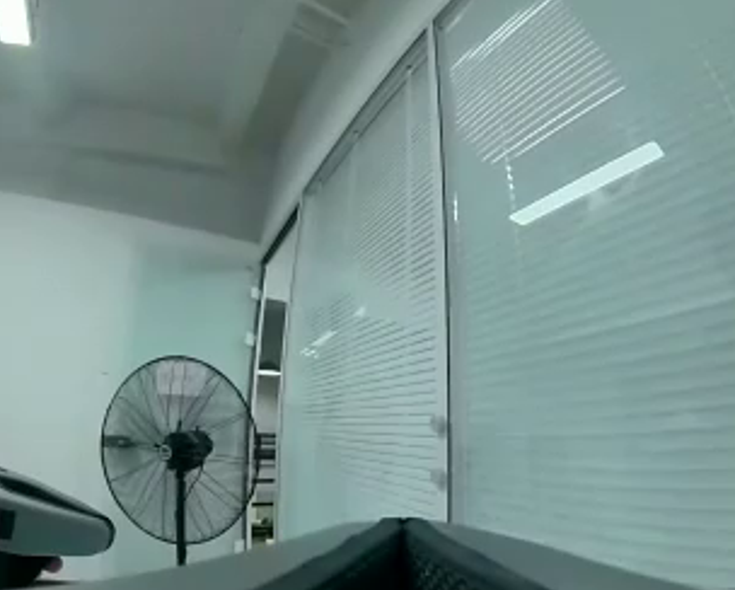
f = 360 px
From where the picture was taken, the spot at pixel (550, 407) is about 17.7 in away.
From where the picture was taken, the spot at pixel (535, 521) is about 16.4 in away.
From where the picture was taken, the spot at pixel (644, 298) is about 14.4 in away.
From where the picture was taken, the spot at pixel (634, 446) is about 13.1 in away.
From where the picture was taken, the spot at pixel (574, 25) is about 21.3 in away.
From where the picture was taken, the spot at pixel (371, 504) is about 30.8 in away.
